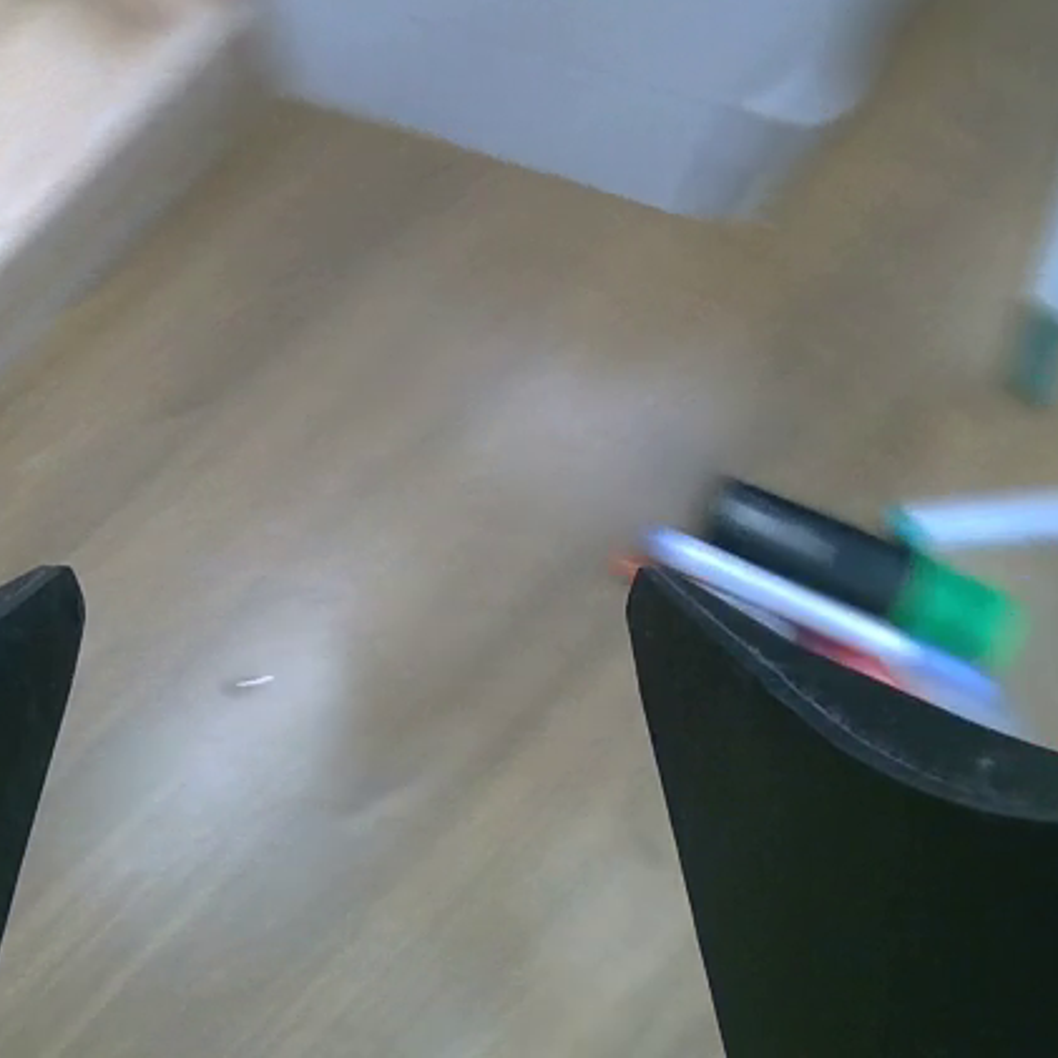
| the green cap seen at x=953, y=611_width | 24 millimeters |
